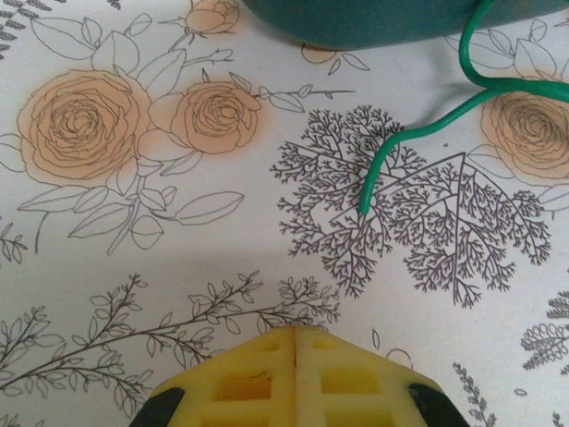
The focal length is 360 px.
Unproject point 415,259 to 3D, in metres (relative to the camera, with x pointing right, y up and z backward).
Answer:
(0.038, -0.013, -0.103)

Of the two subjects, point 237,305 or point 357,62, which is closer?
point 237,305

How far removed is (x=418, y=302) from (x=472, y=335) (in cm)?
1.7

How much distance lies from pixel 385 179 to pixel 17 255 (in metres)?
0.11

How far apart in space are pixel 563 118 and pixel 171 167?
0.13 meters

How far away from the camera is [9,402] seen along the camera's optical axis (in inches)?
3.53

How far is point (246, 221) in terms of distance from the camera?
0.10m

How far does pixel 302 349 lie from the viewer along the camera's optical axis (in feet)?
0.25

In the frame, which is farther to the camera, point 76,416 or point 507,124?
point 507,124

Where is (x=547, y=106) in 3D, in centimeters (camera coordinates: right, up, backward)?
(8.9, 3.6, -12.0)

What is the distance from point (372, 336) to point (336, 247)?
0.03 meters

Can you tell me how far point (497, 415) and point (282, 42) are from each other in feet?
0.42

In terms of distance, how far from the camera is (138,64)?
11.8 cm

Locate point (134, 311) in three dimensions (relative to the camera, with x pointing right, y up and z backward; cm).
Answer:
(-4.0, -2.6, -9.7)

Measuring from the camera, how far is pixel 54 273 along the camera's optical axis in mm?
99

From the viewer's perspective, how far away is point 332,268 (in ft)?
0.33

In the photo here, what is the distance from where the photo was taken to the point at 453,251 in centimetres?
10.4

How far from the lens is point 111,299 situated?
0.10m

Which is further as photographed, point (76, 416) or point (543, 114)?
point (543, 114)

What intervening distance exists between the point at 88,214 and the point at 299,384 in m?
0.08

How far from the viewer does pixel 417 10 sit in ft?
0.33
